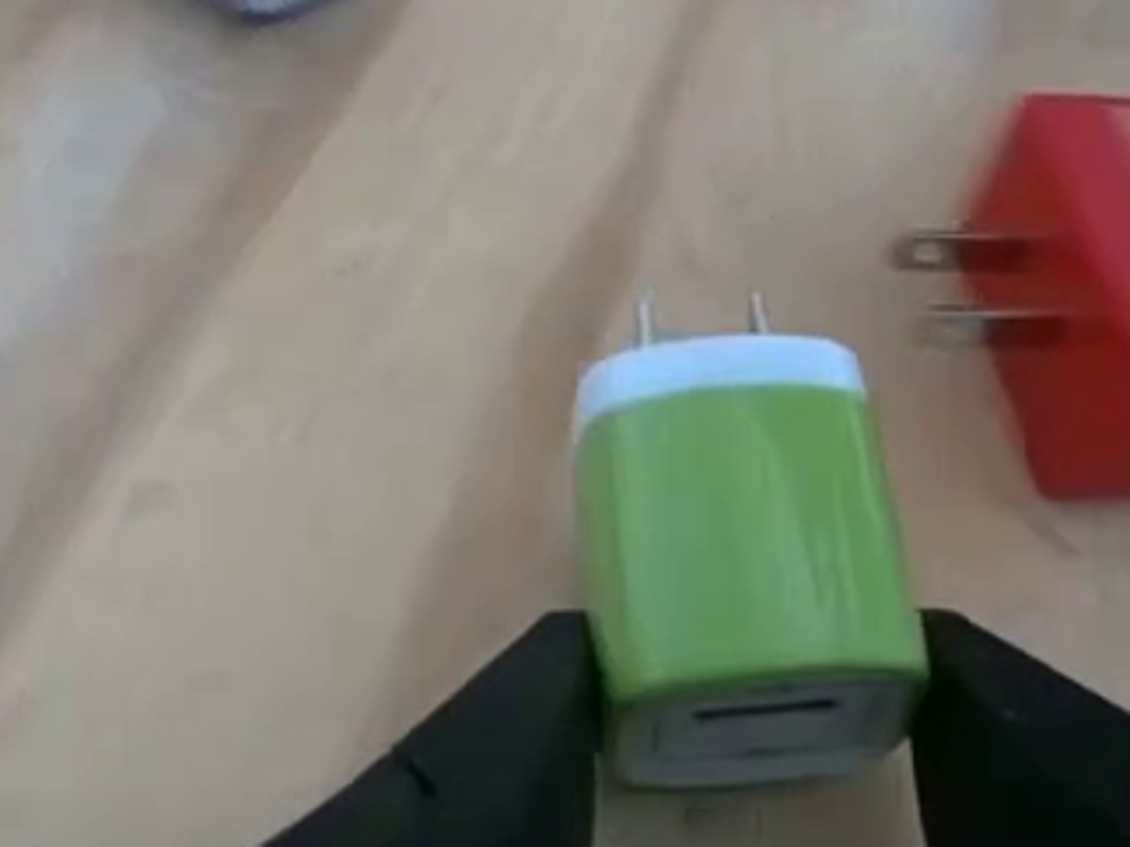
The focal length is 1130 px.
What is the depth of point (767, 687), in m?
0.09
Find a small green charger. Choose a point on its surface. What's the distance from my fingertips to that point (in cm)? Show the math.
Where the fingertips would meet: at (749, 656), depth ~ 10.9 cm
Small green charger: at (739, 544), depth ~ 9.3 cm
Ahead = object depth - fingertip depth = 9.3 - 10.9 = -1.6 cm
Right of the fingertips ~ -0.2 cm
Down from the fingertips ~ -1.2 cm
Distance = sqrt(ahead**2 + right**2 + down**2) = sqrt((-1.6)**2 + (-0.2)**2 + (-1.2)**2) = 2.0 cm
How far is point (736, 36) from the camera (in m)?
0.18
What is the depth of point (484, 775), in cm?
7.1
